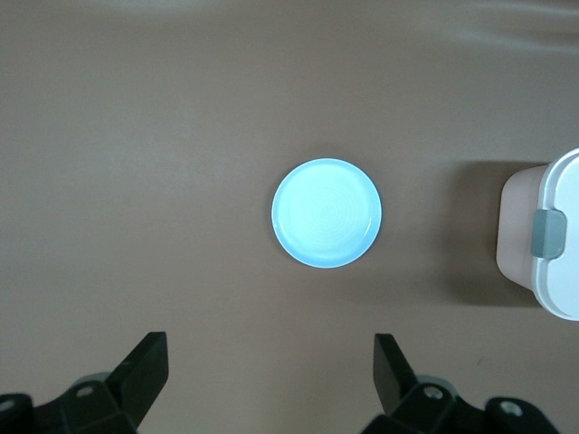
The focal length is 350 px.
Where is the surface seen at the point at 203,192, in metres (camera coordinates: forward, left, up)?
(0.607, 0.154, 0.050)

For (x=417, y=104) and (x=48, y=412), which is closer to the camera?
(x=48, y=412)

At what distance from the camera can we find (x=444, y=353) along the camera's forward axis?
0.636 metres

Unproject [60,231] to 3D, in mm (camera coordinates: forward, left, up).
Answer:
(607, 405, -19)

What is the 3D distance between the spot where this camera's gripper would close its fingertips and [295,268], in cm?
45.6

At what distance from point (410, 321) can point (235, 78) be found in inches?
20.70

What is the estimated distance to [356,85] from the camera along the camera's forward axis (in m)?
0.598

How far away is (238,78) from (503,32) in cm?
46.1

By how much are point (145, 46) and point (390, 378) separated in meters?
0.646

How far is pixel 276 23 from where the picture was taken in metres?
0.589

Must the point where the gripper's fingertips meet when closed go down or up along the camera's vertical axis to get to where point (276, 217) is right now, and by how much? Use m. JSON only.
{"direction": "up", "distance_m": 0.068}

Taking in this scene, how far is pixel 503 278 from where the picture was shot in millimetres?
627

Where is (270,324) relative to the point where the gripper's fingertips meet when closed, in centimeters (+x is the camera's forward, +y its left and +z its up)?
(46.2, 2.8, -12.2)

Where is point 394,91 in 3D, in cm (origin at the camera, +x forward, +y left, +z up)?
(60.0, -17.6, 22.2)

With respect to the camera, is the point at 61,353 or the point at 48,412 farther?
the point at 61,353

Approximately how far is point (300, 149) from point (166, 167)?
23.3 centimetres

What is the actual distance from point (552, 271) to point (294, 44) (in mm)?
520

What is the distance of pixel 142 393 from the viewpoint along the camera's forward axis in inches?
5.01

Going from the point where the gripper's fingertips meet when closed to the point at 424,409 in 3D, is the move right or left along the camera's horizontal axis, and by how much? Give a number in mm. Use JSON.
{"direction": "right", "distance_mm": 48}

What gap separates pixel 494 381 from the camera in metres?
0.641

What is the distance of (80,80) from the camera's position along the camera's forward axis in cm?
58.9

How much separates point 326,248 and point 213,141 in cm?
26.6

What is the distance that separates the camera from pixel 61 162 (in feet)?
1.963

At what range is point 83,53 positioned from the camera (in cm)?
58.6
